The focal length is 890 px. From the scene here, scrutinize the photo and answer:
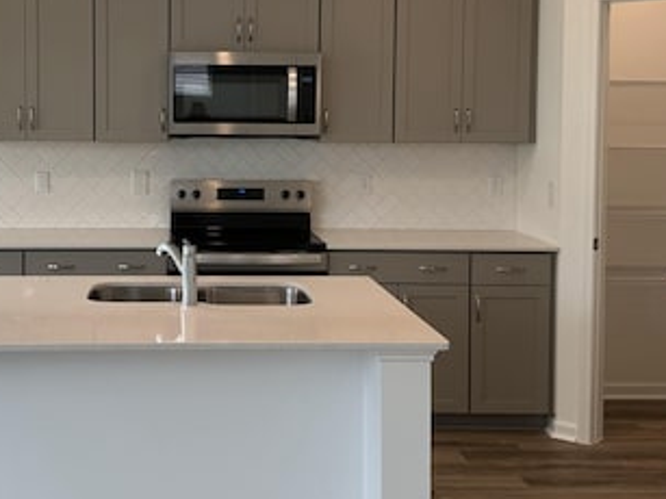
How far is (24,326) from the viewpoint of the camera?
7.79 ft

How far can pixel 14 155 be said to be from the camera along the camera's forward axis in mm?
4547

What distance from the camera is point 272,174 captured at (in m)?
4.81

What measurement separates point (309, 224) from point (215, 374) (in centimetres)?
231

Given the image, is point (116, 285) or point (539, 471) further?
point (539, 471)

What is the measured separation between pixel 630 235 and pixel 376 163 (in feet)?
4.68

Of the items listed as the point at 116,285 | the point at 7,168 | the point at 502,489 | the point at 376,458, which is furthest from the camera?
the point at 7,168

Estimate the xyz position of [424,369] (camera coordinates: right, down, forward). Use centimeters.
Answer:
(23, 31, 246)

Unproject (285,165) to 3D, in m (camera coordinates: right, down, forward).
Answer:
(-0.26, -0.46, 4.82)

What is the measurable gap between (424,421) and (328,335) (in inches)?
13.5

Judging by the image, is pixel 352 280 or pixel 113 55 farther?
pixel 113 55

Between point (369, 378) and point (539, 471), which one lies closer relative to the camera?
point (369, 378)

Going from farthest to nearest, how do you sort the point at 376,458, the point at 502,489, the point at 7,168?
1. the point at 7,168
2. the point at 502,489
3. the point at 376,458

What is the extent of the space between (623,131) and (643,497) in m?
2.02

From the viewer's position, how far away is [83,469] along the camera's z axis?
8.30ft

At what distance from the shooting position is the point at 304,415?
2.61m

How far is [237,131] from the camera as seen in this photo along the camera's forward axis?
14.3 feet

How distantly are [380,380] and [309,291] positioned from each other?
62 cm

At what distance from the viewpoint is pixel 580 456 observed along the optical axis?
169 inches

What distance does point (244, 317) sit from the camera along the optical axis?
8.45 feet

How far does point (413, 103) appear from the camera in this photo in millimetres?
4606

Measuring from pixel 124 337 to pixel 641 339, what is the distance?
3586mm

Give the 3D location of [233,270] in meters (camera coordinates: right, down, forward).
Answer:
(-0.48, 0.09, 4.19)
